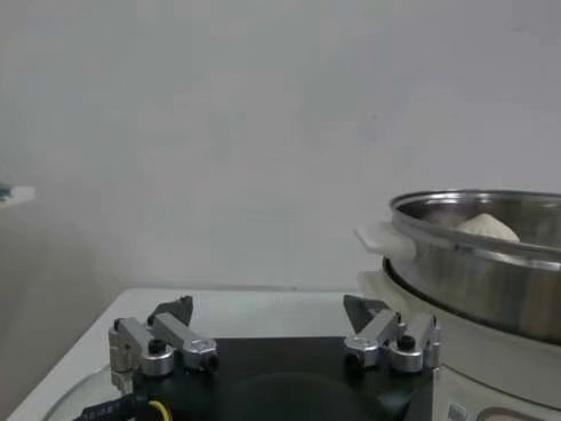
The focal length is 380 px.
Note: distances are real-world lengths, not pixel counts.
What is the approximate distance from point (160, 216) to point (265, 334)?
0.976 feet

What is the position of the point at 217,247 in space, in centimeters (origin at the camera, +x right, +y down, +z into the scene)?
(-12.1, 7.1, 71.0)

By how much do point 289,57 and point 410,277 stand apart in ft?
1.425

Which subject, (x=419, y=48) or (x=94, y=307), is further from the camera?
(x=94, y=307)

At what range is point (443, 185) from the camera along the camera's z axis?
69.6 cm

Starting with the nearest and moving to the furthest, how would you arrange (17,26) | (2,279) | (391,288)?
1. (391,288)
2. (17,26)
3. (2,279)

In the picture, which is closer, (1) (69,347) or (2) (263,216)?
(2) (263,216)

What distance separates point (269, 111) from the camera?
658mm

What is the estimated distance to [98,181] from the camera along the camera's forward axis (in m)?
0.676

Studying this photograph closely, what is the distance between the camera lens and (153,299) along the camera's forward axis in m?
0.671

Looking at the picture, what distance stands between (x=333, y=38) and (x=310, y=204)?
284 millimetres

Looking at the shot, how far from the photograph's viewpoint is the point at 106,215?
691 mm

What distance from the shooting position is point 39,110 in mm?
644

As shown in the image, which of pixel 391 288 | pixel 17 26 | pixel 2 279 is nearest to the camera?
pixel 391 288

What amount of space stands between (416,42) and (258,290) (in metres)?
0.515

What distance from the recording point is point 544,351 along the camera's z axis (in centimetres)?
29.3

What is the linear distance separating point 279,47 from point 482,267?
1.592ft

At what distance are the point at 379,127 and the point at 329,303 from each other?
32.1 centimetres

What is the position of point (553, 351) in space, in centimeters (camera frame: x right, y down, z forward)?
(20.0, 10.4, 28.9)

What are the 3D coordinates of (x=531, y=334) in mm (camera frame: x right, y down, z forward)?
(187, 93, 293)

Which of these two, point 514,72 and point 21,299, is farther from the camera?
point 21,299

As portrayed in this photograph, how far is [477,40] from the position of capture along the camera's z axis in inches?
25.41

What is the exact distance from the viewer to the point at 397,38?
2.096 ft
